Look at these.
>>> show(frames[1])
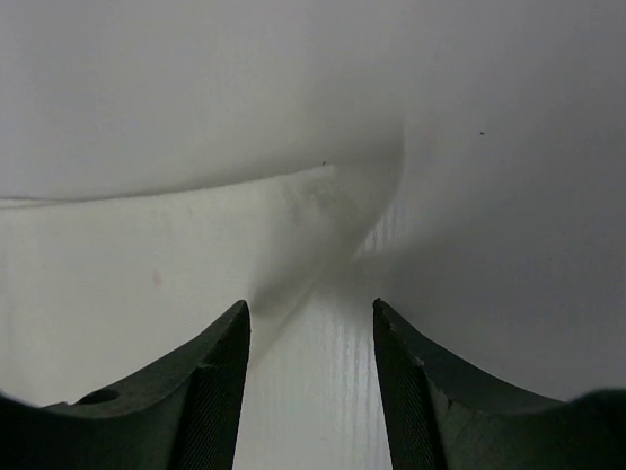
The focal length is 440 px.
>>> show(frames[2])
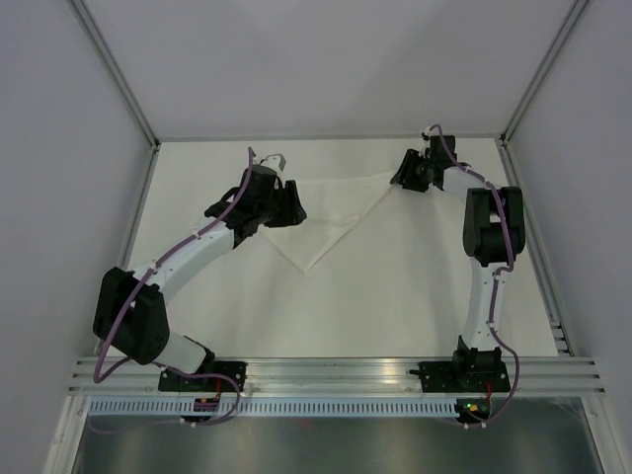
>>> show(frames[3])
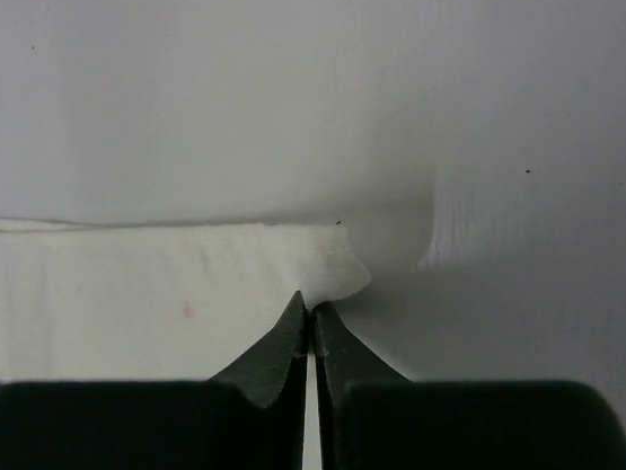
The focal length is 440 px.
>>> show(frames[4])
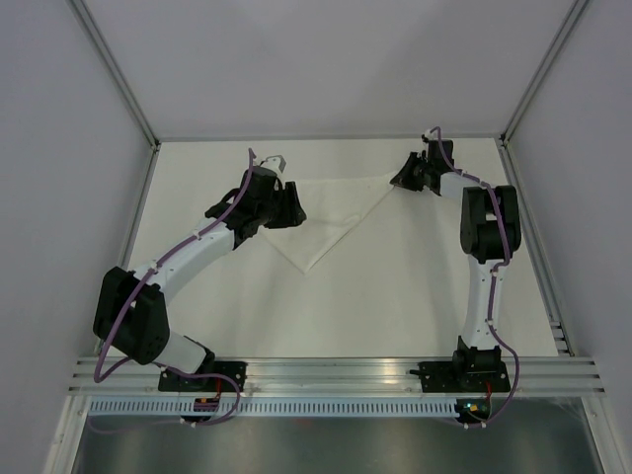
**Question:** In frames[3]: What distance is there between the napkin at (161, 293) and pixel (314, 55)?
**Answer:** Looks like 12.8 cm.

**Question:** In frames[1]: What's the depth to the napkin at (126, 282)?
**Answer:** Around 21.7 cm.

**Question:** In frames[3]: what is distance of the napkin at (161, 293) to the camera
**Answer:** I'd estimate 20.7 cm.

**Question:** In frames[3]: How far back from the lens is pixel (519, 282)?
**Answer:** Roughly 11.7 cm.

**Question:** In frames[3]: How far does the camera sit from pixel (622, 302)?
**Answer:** I'd say 10.4 cm.

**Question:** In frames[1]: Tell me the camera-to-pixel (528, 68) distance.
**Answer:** Roughly 11.9 cm.

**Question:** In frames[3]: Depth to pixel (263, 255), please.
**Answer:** Maybe 16.8 cm.

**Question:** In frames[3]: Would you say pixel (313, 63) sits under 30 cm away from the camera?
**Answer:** Yes.

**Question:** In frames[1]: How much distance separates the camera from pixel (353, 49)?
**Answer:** It's 14.2 cm away.

